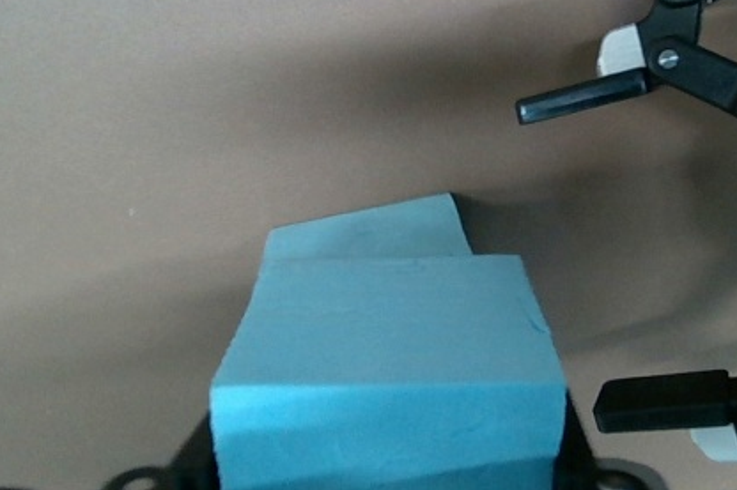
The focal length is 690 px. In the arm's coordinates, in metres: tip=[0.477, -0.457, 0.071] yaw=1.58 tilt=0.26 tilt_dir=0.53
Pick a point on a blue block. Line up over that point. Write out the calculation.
Blue block: at (390, 390)
Where the gripper would land: (398, 417)
Gap right in the image ≈ -0.003 m
Gap up in the image ≈ 0.036 m
Image right, in the arm's axes = (cos(yaw), sin(yaw)) = (cos(1.58), sin(1.58)) = (-0.009, 1.000)
Image up, in the arm's axes = (-sin(yaw), cos(yaw)) = (-1.000, -0.009)
Move = gap right · image right + gap up · image up = -0.003 · (-0.009, 1.000) + 0.036 · (-1.000, -0.009) = (-0.036, -0.003) m
Goal = tip + move = (0.477, -0.457) + (-0.036, -0.003) = (0.441, -0.460) m
Length of the move = √((-0.036)² + (-0.003)²) = 0.036 m
Lined up to begin with (within 0.02 m)? 0.036 ≥ 0.02, so no
